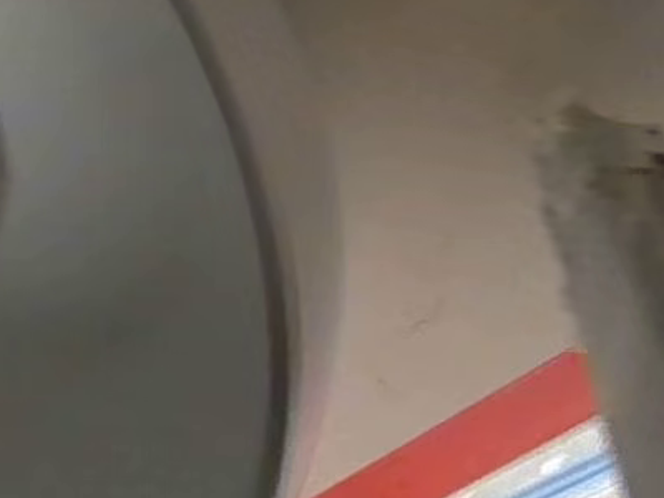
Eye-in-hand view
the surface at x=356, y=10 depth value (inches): 6.1
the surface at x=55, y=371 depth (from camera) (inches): 5.9
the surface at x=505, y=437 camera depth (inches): 6.1
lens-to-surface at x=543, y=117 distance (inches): 5.9
